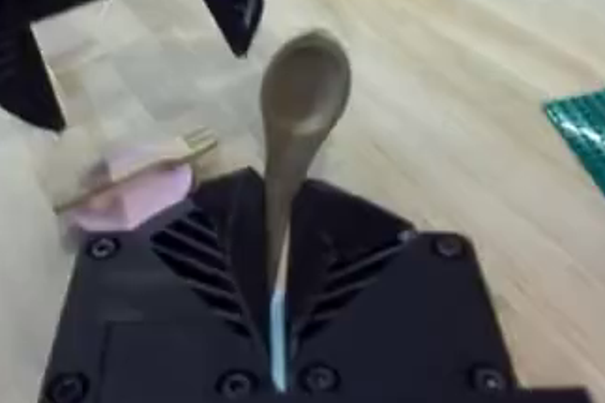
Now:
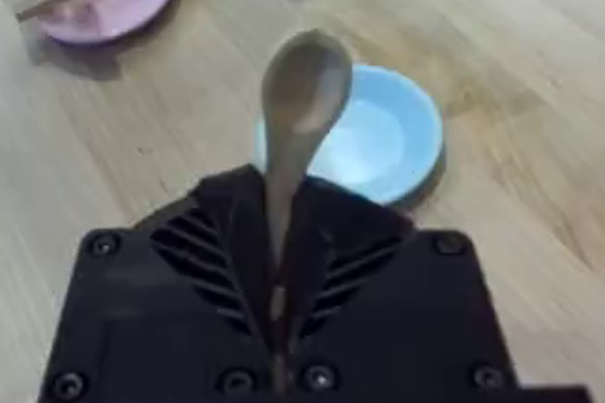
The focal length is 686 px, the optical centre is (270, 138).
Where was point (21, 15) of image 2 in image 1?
[58, 208]
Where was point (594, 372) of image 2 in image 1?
out of view
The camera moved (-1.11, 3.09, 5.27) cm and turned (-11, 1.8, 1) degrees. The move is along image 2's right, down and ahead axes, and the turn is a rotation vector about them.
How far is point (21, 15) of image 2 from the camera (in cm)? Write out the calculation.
In image 1: (58, 208)
Lens distortion: small
Corrected for the turn = (58, 208) rotated by (11, -1.8, -1) degrees = (35, 80)
Shift in y = 80 - 15 = 65 px
Pixels from centre = 80 - 138 = -58 px
Depth = (focal length × move down - pixels from centre × move ahead) / shift = (686 × 3.09 - (-58) × 5.27) / 65 = (2119.74 - (-305.66)) / 65 = 2425.4 / 65 = 37.3 cm
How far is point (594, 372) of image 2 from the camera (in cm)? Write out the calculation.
In image 1: out of view, so can't triangulate
Depth by eye ≈ 22.9 cm
